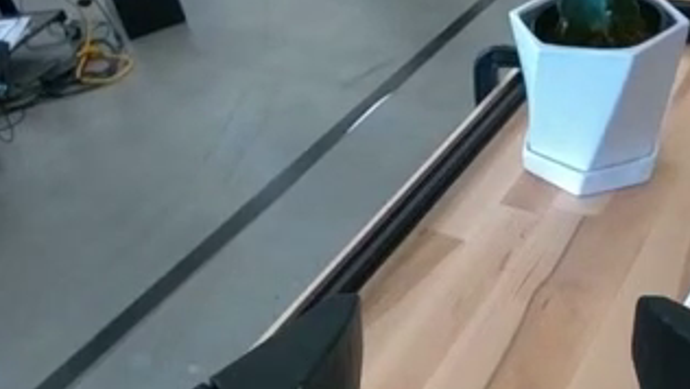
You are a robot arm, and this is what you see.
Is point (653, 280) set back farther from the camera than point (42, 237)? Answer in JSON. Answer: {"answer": false}
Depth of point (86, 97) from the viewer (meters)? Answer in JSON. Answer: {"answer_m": 2.87}
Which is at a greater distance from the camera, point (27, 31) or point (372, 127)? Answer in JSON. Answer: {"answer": "point (27, 31)"}
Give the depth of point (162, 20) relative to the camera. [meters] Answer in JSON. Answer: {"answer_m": 3.11}
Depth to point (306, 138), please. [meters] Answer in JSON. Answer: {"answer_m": 2.28}
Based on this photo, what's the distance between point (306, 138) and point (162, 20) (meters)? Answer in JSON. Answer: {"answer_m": 1.18}
